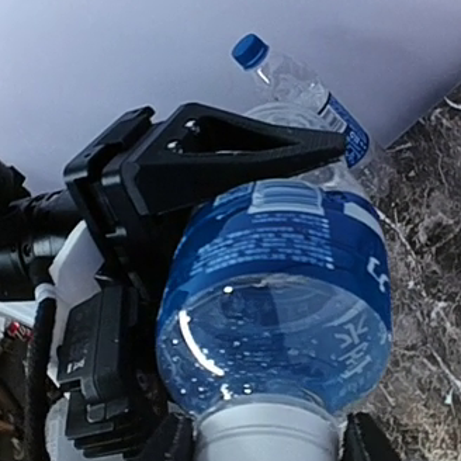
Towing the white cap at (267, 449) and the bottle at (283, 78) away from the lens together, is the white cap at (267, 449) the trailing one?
yes
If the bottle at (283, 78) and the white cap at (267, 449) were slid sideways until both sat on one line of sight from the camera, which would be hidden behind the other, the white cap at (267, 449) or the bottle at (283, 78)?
the bottle
